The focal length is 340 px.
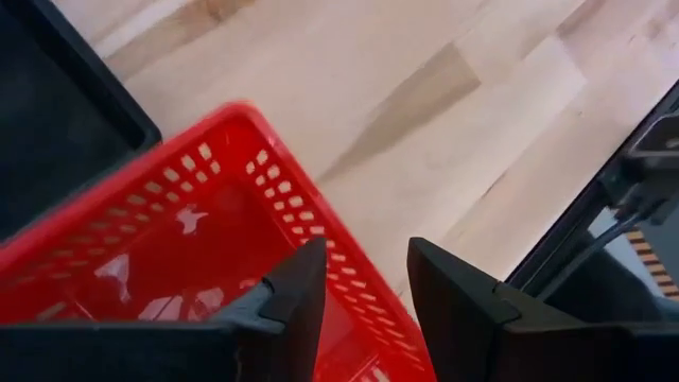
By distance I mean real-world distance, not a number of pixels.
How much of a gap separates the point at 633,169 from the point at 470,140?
122mm

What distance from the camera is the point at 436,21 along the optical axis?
20.8 cm

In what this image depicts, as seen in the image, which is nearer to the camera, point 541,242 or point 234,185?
point 234,185

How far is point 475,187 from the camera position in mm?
219

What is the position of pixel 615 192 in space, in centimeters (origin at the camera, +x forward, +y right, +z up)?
(24.0, 19.4, 0.1)

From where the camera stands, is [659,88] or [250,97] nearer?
[250,97]

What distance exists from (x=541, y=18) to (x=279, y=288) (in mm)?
258

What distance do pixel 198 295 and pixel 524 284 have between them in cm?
20.0

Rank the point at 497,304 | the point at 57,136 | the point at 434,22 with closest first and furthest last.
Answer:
the point at 497,304 < the point at 57,136 < the point at 434,22

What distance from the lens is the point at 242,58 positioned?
0.18 metres

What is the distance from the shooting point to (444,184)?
8.38 inches

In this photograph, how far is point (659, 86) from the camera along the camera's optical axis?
26.3 centimetres

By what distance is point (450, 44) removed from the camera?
0.693 feet

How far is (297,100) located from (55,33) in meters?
0.11

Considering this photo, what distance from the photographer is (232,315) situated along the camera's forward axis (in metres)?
0.06

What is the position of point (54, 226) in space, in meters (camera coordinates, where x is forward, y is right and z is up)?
(0.103, -0.087, -0.010)

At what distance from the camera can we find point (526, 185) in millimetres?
229

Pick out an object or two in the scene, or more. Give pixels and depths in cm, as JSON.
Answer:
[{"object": "red basket", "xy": [159, 244], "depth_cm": 15.8}]
